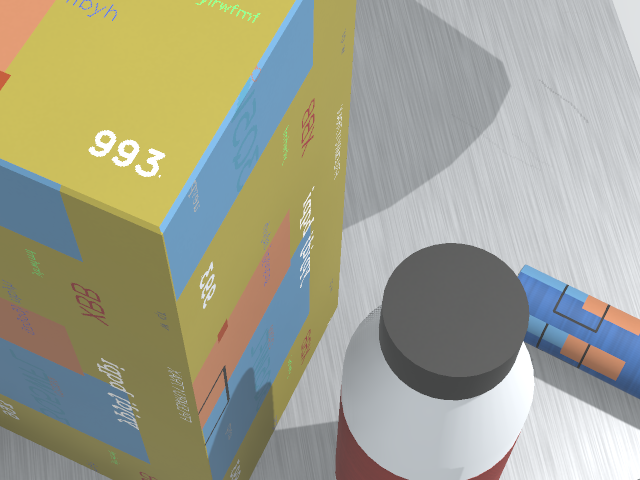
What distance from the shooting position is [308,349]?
37.4cm

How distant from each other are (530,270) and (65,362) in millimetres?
151

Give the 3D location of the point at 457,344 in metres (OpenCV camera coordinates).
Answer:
(0.028, 0.021, 0.257)

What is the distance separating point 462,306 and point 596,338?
0.390 feet

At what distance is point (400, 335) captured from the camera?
25.8 cm

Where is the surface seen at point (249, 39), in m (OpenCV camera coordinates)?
(-0.012, -0.034, 0.219)

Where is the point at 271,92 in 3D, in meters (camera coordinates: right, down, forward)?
(-0.009, -0.026, 0.229)

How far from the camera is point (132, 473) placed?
348 mm

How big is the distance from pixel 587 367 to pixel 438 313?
126 mm

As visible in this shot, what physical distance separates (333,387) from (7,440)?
0.315 ft

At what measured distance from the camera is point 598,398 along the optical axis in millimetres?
380

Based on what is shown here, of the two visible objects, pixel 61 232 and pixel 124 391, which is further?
pixel 124 391

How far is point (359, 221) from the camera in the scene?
0.407 m

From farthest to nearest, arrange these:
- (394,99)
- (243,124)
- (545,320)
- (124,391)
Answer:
(394,99)
(545,320)
(124,391)
(243,124)

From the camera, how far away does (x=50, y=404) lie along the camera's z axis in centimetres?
32.5

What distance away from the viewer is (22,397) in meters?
0.332

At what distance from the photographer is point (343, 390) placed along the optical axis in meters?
0.294

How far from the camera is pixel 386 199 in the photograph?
0.411 m

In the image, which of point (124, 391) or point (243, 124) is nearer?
point (243, 124)

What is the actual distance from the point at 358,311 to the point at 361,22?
110 mm

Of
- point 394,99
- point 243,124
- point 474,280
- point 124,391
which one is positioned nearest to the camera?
point 243,124
